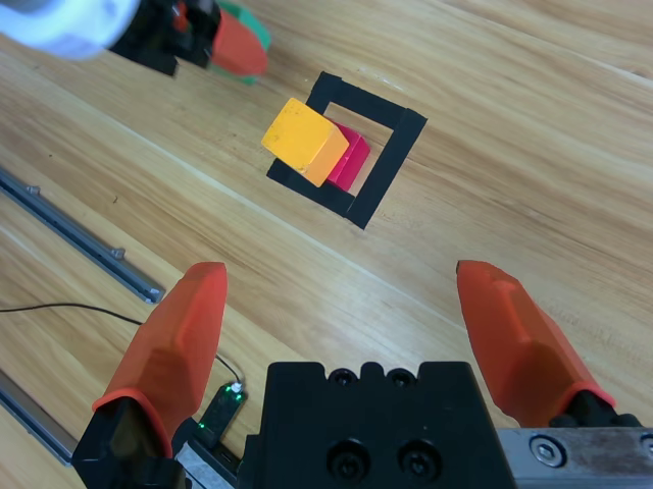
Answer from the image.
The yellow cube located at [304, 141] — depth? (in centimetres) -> 26.1 cm
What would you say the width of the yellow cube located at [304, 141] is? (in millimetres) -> 52 mm
